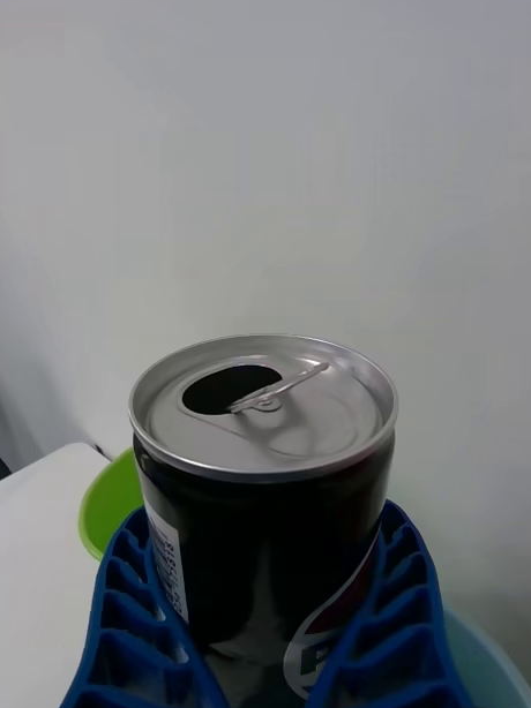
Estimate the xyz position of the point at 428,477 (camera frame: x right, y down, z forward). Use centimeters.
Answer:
(9.9, 7.5, 27.5)

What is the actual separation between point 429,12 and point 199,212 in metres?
0.19

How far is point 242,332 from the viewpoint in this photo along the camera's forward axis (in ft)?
1.15

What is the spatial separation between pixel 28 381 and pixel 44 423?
115 millimetres

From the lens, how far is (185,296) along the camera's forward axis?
0.39 metres

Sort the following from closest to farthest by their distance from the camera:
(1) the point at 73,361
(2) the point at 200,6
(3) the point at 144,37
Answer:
(2) the point at 200,6 < (3) the point at 144,37 < (1) the point at 73,361

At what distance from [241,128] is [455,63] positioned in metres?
0.13

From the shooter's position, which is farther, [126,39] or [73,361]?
[73,361]

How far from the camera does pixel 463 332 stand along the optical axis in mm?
219

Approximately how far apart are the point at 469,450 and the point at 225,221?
20.8cm

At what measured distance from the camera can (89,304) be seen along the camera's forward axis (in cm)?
55.0

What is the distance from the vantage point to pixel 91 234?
0.47m

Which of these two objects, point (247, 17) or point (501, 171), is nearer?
point (501, 171)

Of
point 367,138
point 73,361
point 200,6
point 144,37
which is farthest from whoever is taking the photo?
point 73,361

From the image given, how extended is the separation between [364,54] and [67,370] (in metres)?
0.67

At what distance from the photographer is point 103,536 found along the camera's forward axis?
0.31 m

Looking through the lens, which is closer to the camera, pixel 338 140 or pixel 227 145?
pixel 338 140

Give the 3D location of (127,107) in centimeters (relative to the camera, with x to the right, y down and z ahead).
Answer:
(-10.1, -18.2, 33.1)

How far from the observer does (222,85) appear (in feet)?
0.85

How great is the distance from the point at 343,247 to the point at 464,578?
0.739 feet

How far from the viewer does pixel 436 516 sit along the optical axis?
28.5 centimetres

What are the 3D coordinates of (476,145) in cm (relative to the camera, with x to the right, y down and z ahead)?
(8.4, -8.4, 18.1)

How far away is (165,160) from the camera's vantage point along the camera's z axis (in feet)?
1.07
